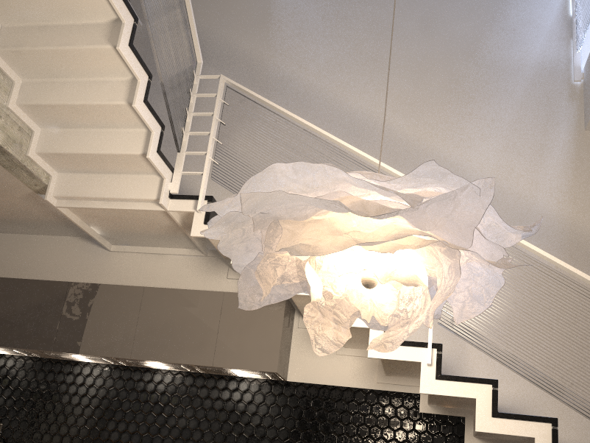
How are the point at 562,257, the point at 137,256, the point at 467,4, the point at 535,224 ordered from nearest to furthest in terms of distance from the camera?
the point at 535,224
the point at 562,257
the point at 137,256
the point at 467,4

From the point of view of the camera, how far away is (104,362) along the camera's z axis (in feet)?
15.5

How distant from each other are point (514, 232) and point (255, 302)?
980 mm

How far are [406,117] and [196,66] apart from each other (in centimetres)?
172

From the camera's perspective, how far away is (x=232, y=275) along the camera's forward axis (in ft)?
16.1

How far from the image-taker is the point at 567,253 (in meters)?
4.57

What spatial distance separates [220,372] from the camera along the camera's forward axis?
4.50 metres

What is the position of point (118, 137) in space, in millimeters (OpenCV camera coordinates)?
(-1108, -522, 4082)

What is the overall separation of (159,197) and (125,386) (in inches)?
59.7

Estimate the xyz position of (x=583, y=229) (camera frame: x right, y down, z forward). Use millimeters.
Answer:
(2012, 62, 4611)

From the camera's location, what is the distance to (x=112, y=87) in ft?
12.7

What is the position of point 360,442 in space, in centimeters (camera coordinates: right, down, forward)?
(43, 147, 429)

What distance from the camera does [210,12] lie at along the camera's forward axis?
19.6 ft

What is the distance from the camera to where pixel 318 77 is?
216 inches

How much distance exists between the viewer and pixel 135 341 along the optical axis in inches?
177

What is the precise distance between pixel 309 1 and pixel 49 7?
276 cm

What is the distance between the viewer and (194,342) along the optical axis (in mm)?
4405

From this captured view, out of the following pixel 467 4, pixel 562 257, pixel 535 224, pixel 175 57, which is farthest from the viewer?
pixel 467 4

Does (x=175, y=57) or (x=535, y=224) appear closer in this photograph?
(x=535, y=224)

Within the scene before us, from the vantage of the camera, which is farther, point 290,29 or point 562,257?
point 290,29

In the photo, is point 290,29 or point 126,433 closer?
point 126,433

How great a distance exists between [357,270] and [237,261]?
520mm

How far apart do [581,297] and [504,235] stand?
1737 mm
